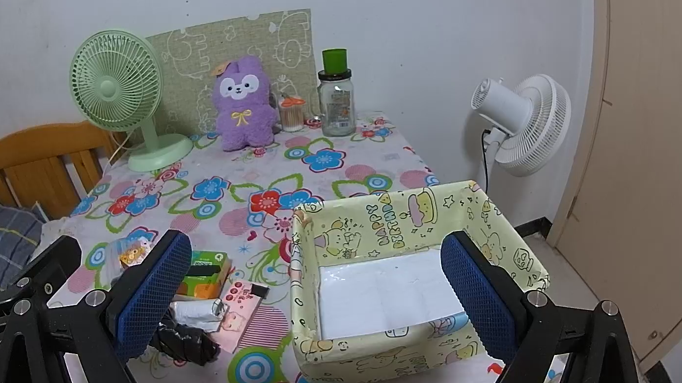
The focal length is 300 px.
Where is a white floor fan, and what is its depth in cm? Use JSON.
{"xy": [529, 117], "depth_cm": 63.1}
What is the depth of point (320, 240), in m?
0.308
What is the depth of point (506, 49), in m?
0.760
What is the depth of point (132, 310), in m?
0.062
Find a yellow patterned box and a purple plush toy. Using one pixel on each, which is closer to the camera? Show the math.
Yellow patterned box: at (390, 223), depth ≈ 30.3 cm
Purple plush toy: at (245, 115), depth ≈ 64.2 cm
Depths: 30.3 < 64.2
Answer: yellow patterned box
